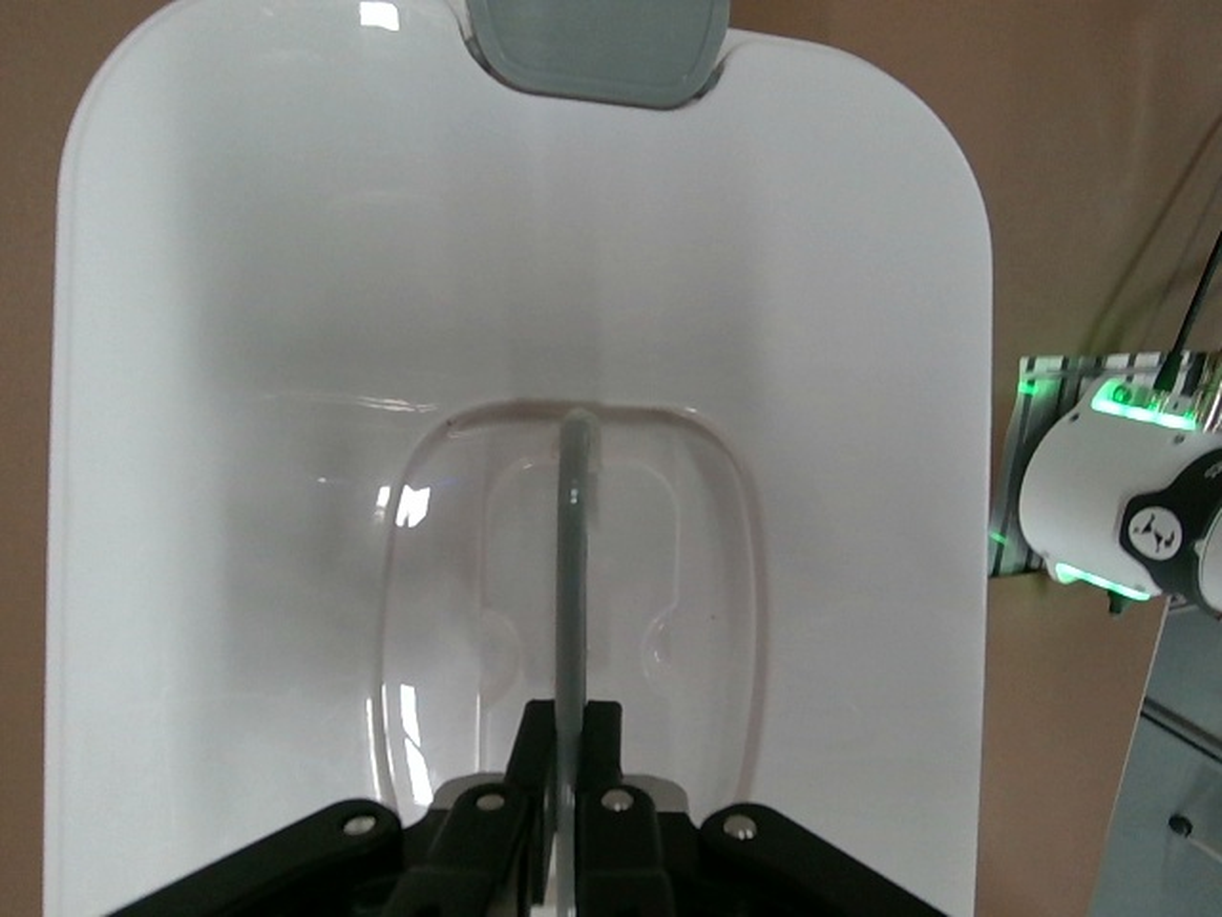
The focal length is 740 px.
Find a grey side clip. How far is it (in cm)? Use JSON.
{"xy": [625, 52], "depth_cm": 19.3}
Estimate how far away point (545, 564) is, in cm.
20.8
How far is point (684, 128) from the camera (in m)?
0.201
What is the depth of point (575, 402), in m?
0.210
